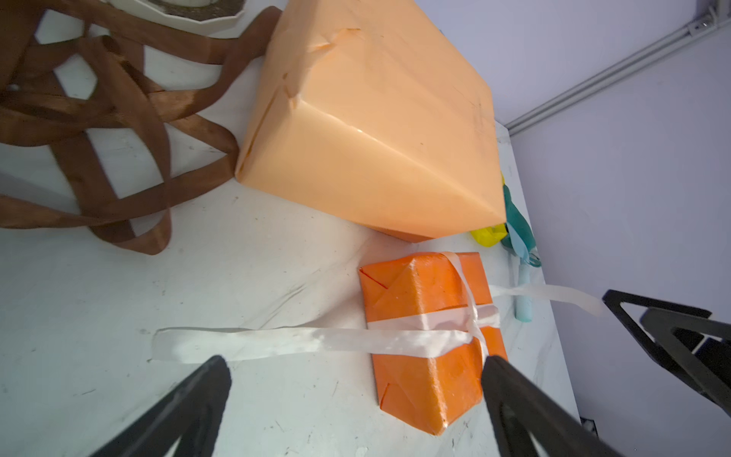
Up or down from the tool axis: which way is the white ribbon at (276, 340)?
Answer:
Down
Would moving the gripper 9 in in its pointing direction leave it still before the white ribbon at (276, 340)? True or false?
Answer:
False
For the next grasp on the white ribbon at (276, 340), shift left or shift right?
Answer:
left
